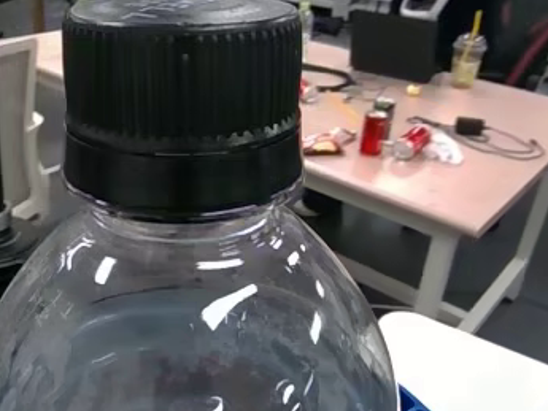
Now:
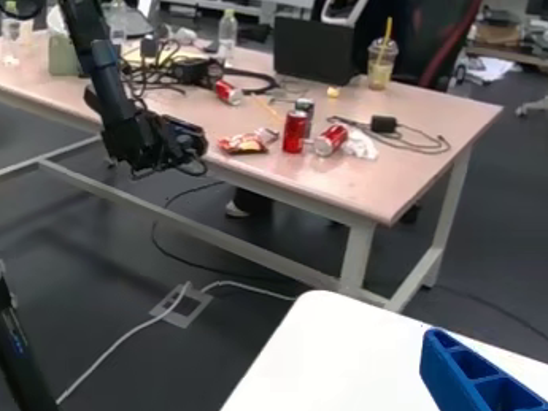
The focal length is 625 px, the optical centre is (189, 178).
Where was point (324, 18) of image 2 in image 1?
[404, 11]
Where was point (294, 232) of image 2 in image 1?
[365, 234]
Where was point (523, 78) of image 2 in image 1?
out of view
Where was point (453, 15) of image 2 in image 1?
out of view
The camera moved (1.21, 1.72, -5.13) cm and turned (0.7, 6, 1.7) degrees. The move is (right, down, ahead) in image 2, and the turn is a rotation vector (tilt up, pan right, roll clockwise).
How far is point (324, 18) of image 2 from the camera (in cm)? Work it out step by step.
Same point in image 1: (404, 11)
Lens distortion: small
Corrected for the turn = (404, 11) rotated by (-0.7, -6, -1.7) degrees = (328, 19)
Shift in x = 328 - 324 = 4 px, too small to triangulate
Estimated depth ≈ 267.7 cm
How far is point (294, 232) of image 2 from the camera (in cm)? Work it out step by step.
Same point in image 1: (365, 234)
Lens distortion: small
Corrected for the turn = (365, 234) rotated by (-0.7, -6, -1.7) degrees = (298, 236)
Shift in x = 298 - 294 = 4 px, too small to triangulate
Estimated depth ≈ 274.5 cm
